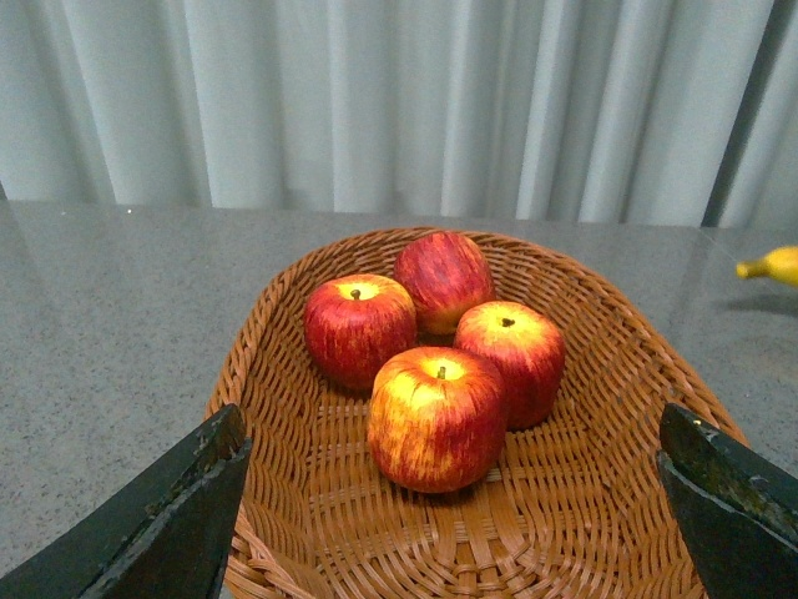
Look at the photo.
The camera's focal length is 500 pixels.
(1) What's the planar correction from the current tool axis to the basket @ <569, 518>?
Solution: right by 2.9 in; down by 5.6 in
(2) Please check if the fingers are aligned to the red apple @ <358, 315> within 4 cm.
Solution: no
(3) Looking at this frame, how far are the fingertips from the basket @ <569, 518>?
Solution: 7.1 in
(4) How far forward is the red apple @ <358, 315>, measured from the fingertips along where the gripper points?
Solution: 6.8 in
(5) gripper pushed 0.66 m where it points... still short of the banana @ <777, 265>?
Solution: no
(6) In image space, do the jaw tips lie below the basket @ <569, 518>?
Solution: no
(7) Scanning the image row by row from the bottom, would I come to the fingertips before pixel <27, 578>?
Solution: no
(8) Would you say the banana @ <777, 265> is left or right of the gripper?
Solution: right
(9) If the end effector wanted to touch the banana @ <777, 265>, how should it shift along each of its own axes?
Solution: right by 12.1 in; down by 4.2 in; forward by 11.7 in
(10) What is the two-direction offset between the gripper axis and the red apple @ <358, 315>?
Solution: left by 1.3 in; down by 3.2 in
